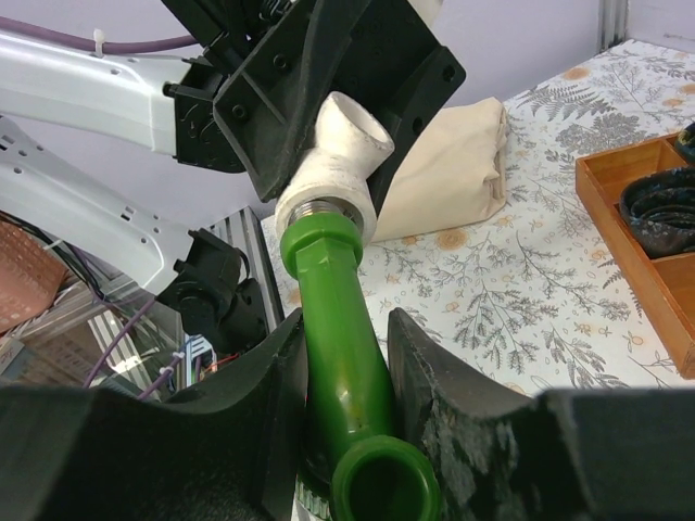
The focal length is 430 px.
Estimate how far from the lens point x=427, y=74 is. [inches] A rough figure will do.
The camera is 8 in from point x=427, y=74.
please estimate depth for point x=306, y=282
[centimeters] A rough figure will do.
13 cm.
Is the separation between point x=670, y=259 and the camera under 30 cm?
Nope
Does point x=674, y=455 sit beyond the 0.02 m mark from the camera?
Yep
